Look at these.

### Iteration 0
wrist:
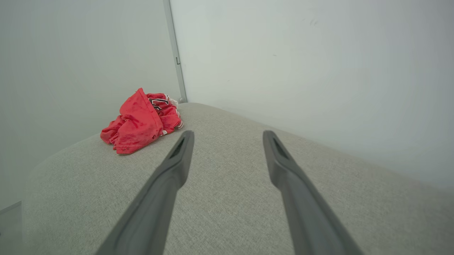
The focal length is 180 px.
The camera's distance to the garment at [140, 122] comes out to 39.8 cm.
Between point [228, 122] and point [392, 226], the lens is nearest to point [392, 226].
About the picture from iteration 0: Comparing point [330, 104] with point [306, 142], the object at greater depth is point [330, 104].
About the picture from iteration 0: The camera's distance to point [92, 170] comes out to 33.7 cm.

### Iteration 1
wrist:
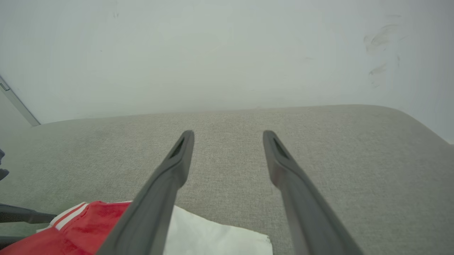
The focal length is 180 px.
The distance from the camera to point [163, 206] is 6.5 cm.
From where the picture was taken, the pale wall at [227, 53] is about 51.2 cm away.
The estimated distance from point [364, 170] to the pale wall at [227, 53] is 43.6 cm.
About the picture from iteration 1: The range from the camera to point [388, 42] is 44.3 cm.
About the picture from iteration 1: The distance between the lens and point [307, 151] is 27.7 cm.
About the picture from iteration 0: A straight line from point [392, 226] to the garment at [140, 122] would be 47.7 cm long.
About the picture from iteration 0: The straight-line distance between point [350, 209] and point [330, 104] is 33.1 cm.
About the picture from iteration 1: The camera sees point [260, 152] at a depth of 28.5 cm.
